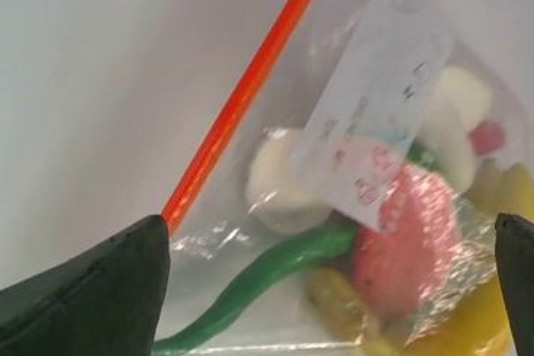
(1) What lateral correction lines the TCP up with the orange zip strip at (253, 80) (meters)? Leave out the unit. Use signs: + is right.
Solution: -0.039
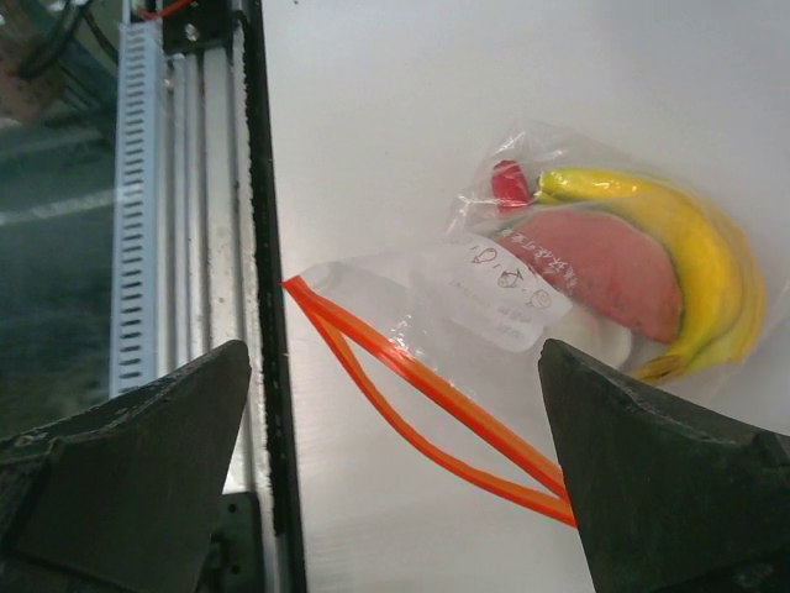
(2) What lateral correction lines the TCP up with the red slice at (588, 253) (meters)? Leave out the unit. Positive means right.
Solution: +0.127
